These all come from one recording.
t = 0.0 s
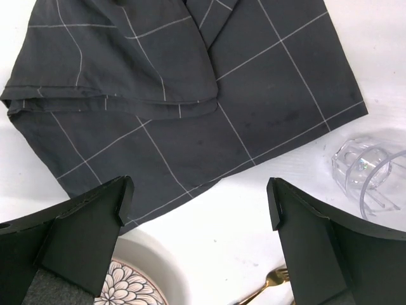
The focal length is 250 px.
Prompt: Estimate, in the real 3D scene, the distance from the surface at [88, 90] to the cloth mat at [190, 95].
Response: I'd say 10.9 cm.

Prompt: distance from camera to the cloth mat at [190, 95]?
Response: The depth is 26.3 cm.

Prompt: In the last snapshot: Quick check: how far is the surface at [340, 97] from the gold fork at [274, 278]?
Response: About 24.3 cm.

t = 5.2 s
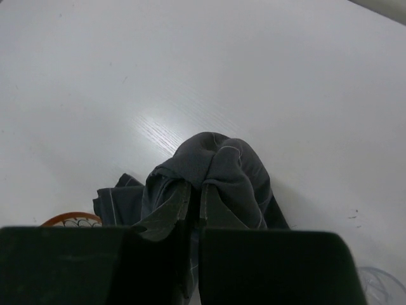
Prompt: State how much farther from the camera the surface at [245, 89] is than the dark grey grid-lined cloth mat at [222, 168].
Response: Looks like 27.2 cm.

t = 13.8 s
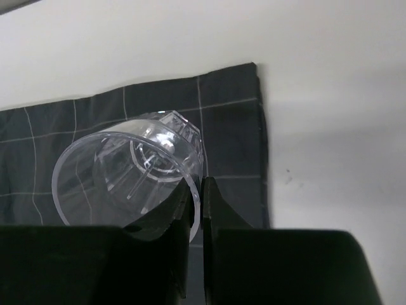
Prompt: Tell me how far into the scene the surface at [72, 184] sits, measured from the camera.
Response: Close to 15.1 cm.

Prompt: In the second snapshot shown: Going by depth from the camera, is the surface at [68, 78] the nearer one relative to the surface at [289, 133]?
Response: No

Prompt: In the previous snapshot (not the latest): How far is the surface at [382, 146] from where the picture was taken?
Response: Maybe 35.8 cm.

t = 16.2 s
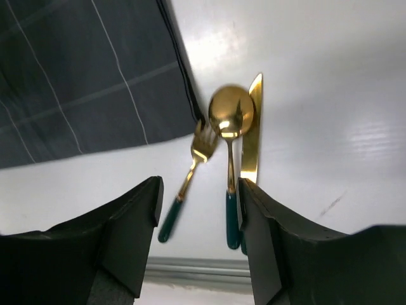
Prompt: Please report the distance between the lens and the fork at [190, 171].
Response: 26.6 cm.

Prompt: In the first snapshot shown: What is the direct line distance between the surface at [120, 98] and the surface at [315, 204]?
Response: 24.6 cm or so.

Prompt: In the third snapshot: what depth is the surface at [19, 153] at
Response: Close to 39.7 cm.

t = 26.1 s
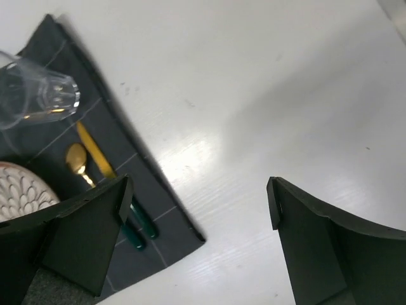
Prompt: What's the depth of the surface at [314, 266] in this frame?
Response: 8.9 cm or so.

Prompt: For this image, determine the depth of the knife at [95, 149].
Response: 34.4 cm.

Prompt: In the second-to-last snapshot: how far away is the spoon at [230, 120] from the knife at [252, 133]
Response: roughly 2.4 cm

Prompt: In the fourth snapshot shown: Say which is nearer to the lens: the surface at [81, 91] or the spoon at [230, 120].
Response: Should be the spoon at [230, 120].

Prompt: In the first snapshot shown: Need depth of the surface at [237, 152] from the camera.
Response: About 28.9 cm.

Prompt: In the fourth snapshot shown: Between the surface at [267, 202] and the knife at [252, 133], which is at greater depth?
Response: The knife at [252, 133] is further away.

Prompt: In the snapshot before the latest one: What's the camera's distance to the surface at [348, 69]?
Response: 18.0 cm or so.

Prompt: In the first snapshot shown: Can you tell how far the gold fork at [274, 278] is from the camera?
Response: The gold fork at [274, 278] sits about 33.1 cm away.

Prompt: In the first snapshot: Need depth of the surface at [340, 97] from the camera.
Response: Estimated at 26.4 cm.

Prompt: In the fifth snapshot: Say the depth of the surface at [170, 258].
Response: The camera is 35.0 cm from the surface at [170, 258].

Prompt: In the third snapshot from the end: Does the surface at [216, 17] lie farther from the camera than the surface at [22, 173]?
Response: No

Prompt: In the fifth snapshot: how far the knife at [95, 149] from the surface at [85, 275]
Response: Around 27.1 cm.

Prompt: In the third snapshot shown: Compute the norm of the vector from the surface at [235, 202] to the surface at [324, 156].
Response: I'd say 11.2 cm.

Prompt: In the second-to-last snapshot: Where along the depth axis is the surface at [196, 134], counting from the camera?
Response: It's 24.0 cm away.

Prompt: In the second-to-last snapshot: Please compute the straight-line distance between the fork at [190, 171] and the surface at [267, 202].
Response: 17.0 cm or so.

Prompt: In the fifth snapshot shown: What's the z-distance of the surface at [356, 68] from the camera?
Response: I'd say 27.6 cm.

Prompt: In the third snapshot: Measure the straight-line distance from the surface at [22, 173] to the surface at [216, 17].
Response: About 38.2 cm apart.

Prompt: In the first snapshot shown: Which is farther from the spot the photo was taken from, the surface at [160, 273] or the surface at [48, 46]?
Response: The surface at [160, 273] is farther.

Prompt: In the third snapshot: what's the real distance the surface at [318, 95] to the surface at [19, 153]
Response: It comes to 44.8 cm.

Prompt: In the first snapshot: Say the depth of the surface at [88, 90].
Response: Roughly 26.3 cm.

